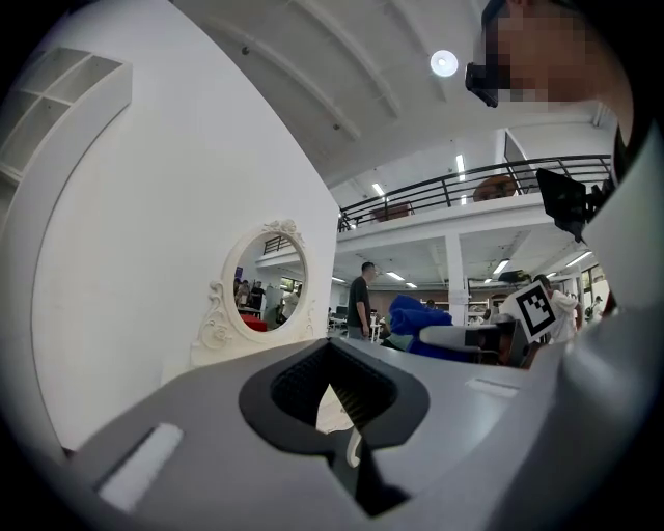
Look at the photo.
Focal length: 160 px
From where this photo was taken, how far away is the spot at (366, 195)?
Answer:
5.57 m
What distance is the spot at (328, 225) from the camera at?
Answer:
1.28 m
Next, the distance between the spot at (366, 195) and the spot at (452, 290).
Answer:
4.70 m
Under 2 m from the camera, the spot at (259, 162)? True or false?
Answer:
true
